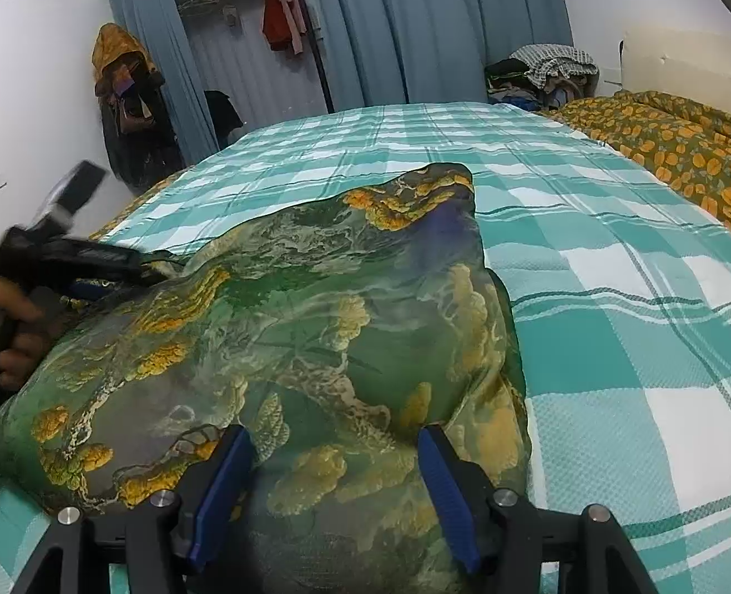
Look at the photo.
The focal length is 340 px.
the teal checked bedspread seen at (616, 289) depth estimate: 0.22 m
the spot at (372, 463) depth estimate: 0.11 m
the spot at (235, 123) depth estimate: 2.96 m
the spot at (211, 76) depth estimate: 2.73 m
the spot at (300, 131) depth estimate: 1.22 m
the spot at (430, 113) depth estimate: 1.13 m
